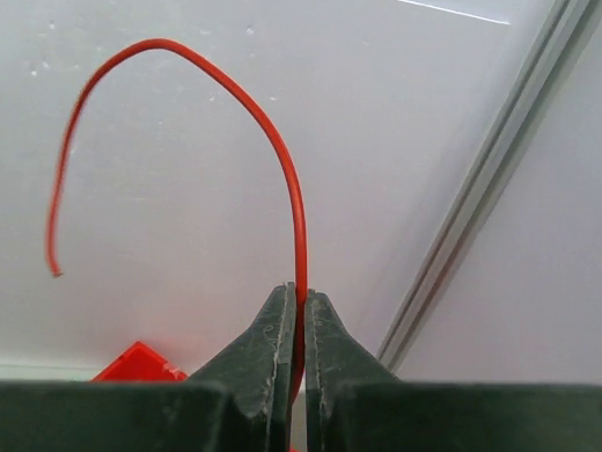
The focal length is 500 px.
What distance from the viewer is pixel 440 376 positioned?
62.9 cm

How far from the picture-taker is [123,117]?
19.09 inches

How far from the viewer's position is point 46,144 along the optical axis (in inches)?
19.63

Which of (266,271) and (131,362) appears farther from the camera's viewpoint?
(131,362)

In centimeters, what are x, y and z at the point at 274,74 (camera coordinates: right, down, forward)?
(-2.4, -13.9, 46.6)

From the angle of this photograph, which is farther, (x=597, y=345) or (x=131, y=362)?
(x=131, y=362)

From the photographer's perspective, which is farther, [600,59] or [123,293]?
[123,293]

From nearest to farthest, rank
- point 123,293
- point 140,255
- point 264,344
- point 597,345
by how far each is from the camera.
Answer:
point 264,344 < point 597,345 < point 140,255 < point 123,293

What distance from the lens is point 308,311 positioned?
0.397ft

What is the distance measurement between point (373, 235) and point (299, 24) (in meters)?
0.267

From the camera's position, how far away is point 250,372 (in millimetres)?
83

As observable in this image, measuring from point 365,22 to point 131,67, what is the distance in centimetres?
21.1

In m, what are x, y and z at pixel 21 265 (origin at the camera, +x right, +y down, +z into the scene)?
(-0.336, 0.048, 0.602)

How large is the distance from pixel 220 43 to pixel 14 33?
17.2 cm

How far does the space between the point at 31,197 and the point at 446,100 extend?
44.3cm

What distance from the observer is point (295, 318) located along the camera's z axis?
0.386ft

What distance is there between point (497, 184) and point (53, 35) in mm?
450

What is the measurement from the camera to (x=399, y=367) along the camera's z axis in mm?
752

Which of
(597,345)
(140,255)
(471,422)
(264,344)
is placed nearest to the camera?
(471,422)

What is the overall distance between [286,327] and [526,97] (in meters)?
0.448

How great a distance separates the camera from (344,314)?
0.705m

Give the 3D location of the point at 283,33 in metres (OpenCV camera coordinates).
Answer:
(-0.016, -0.168, 0.443)

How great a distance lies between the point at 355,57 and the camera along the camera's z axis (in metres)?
0.460
